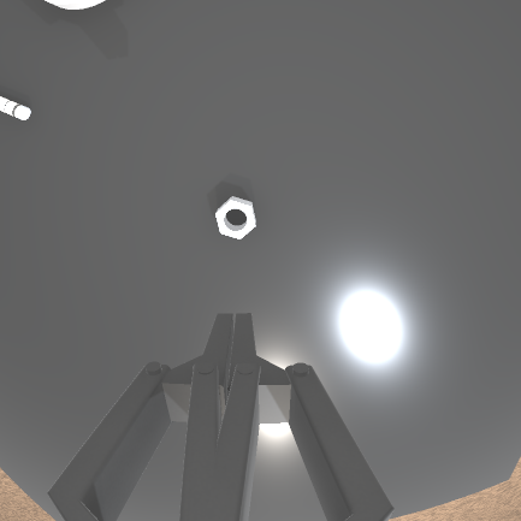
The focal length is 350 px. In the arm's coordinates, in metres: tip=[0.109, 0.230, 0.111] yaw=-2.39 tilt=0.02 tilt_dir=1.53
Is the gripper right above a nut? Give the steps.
Nut: pixel (231, 228)
Going straight down, the gripper lands at: (248, 229)
Offset right in the image ≈ -0.012 m
Offset up in the image ≈ 0.000 m
Image right, in the arm's axes = (cos(yaw), sin(yaw)) = (cos(-2.39), sin(-2.39)) = (-0.731, -0.683)
Image up, in the arm's axes = (-sin(yaw), cos(yaw)) = (0.683, -0.731)
Move = offset right × image right + offset up × image up = -0.012 × (-0.731, -0.683) + 0.000 × (0.683, -0.731) = (0.009, 0.008) m
Target = tip + move = (0.109, 0.230) + (0.009, 0.008) = (0.118, 0.238) m
Length of the move = √(0.009² + 0.008²) = 0.012 m
Lined up (within 0.02 m)? 0.012 < 0.02, so yes
